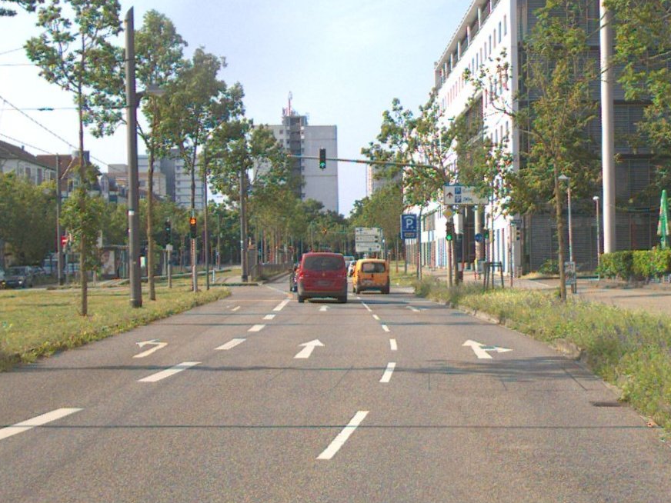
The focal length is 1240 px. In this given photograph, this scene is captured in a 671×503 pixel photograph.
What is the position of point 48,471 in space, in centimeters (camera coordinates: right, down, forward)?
(-200, 147, 890)

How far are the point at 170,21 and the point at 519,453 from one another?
118 ft

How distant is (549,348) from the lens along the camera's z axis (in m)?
20.3

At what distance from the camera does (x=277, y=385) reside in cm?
1467

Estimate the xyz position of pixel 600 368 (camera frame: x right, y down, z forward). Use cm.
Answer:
(358, 151, 1655)

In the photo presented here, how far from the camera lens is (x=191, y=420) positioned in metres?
11.7

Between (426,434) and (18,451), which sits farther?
(426,434)

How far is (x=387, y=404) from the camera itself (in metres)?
12.6

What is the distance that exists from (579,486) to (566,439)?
212 centimetres

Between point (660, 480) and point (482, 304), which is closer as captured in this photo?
point (660, 480)

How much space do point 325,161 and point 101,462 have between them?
4480 cm

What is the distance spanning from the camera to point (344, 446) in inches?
384

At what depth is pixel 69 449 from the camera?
32.6ft

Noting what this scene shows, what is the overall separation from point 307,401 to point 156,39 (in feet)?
107

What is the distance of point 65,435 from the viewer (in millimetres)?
10751

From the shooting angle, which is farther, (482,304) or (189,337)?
(482,304)

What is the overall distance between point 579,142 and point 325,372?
63805 millimetres

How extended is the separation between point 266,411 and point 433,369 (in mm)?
4839

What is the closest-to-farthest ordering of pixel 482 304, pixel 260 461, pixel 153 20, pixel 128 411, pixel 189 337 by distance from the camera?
pixel 260 461, pixel 128 411, pixel 189 337, pixel 482 304, pixel 153 20

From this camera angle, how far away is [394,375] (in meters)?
15.8

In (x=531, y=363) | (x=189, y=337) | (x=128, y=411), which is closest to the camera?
(x=128, y=411)

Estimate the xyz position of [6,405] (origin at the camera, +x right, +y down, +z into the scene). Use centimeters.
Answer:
(-328, 147, 1278)

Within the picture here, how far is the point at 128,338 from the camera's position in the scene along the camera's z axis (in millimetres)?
23275
